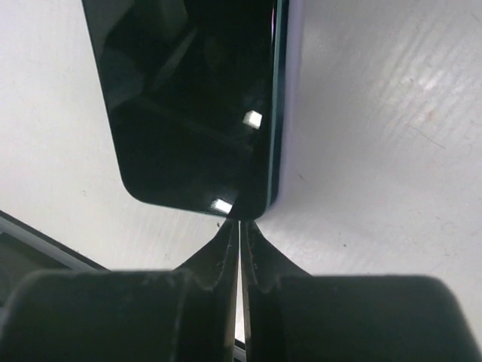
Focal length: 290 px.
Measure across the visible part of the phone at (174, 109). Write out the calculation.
True size ~ 7.5 cm
Endpoints: (107, 109), (283, 109)
Size in the image = 283 - 107 = 176 px
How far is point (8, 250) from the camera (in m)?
0.23
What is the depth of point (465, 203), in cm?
12.2
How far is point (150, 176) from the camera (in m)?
0.14
